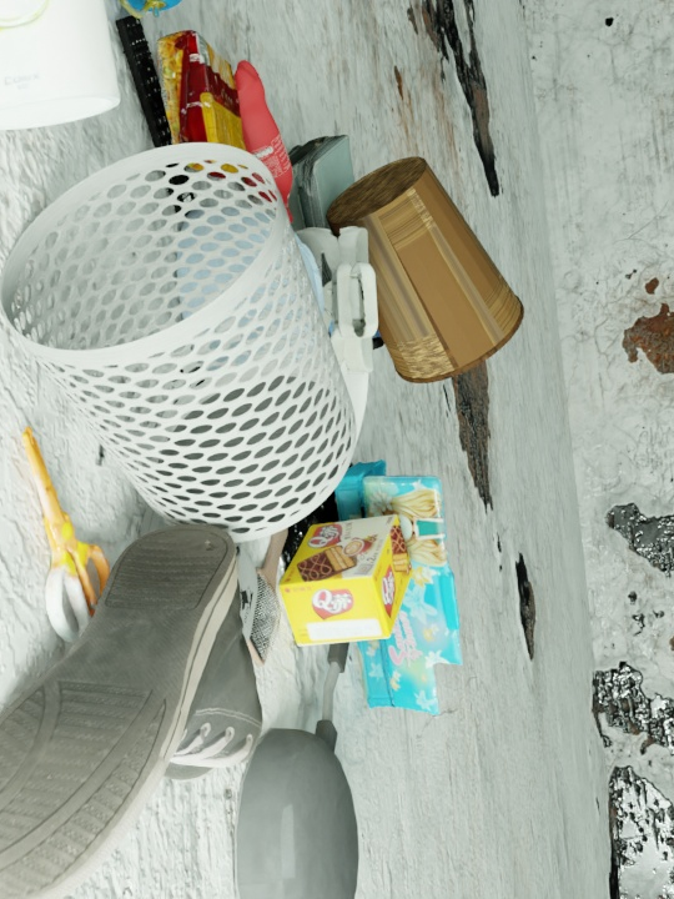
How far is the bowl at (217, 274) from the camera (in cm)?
87.3
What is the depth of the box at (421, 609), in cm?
107.1
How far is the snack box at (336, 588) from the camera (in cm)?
96.1
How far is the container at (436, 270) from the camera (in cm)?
104.2
